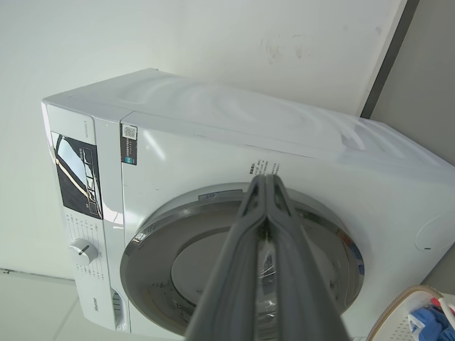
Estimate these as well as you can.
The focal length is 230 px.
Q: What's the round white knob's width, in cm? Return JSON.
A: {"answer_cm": 5.1}
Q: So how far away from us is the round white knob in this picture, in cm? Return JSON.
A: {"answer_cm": 45.4}
